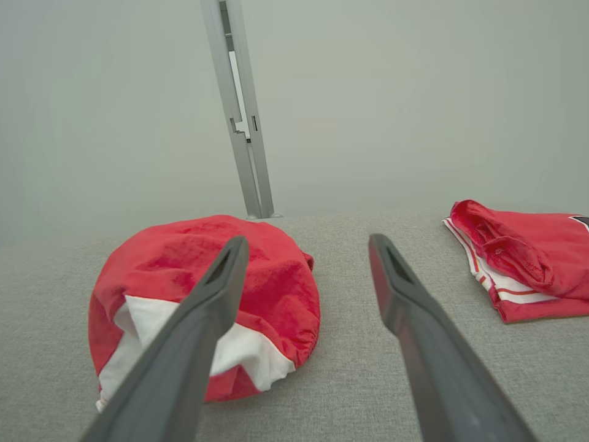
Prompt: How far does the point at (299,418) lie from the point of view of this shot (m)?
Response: 0.215 m

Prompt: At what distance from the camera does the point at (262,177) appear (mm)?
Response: 805 mm

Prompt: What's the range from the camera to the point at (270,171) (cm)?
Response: 79.6 cm

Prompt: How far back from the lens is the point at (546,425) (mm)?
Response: 191 mm

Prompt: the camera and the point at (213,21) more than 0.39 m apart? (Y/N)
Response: Y

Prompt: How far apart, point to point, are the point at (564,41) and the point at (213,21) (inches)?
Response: 29.8 in

